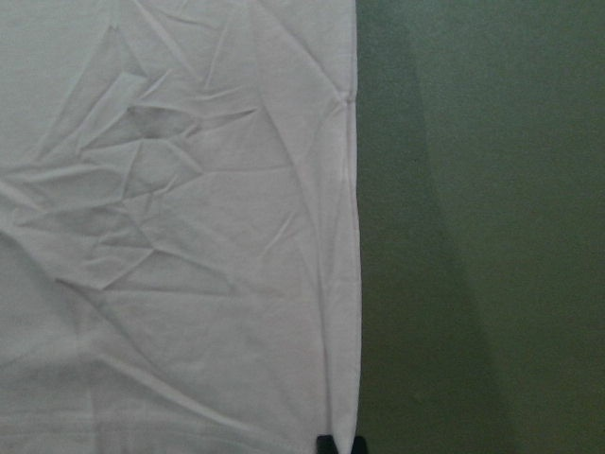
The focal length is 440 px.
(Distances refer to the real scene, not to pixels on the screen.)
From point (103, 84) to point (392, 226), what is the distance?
15.2cm

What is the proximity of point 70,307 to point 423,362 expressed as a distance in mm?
162

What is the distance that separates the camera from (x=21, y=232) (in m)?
0.210

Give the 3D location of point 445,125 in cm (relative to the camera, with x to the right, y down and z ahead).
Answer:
(6.1, -4.3, 18.9)

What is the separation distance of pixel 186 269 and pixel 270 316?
0.144ft

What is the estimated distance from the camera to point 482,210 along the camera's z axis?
0.184 meters

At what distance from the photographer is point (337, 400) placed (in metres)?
0.167

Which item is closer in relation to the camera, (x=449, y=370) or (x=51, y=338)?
(x=449, y=370)

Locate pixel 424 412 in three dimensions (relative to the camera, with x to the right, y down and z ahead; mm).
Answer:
(51, 78, 183)

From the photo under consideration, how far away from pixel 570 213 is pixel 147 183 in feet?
0.604

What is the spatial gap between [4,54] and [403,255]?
218 mm

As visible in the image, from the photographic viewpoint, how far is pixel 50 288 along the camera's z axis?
206 millimetres

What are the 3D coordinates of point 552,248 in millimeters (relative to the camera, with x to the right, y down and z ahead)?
(103, 9, 180)

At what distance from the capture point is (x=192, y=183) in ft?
0.656

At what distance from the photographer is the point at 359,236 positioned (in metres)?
0.190

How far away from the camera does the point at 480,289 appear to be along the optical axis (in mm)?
183

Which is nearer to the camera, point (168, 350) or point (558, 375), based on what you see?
point (558, 375)

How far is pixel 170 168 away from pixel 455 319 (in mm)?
142

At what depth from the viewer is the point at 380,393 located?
0.608ft

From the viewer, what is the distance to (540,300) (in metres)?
0.179
